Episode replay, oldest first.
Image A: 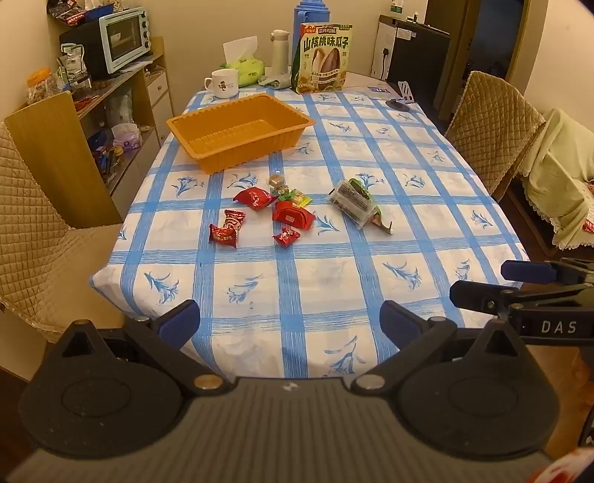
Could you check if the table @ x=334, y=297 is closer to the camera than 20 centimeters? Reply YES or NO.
NO
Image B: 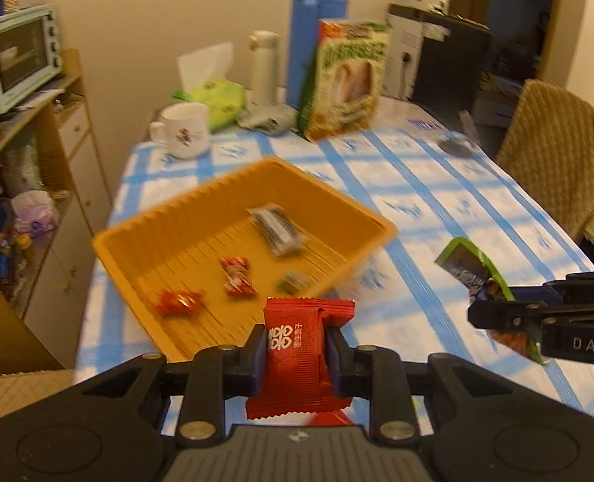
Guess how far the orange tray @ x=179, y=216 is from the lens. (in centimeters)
About 39.1 centimeters from the camera.
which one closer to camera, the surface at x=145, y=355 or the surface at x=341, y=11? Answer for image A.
The surface at x=145, y=355 is in front.
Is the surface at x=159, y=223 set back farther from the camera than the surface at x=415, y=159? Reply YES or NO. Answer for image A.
NO
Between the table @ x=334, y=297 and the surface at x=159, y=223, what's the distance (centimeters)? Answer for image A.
Roughly 31.1 centimeters.
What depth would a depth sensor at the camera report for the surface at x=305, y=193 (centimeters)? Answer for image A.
49.7 centimeters.
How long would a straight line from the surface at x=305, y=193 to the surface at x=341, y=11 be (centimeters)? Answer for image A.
They're about 131.9 centimeters apart.
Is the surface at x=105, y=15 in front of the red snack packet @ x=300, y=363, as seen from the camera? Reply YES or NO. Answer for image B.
NO
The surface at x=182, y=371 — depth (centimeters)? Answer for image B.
The depth is 9.0 centimeters.
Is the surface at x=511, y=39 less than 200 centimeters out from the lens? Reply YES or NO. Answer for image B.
NO
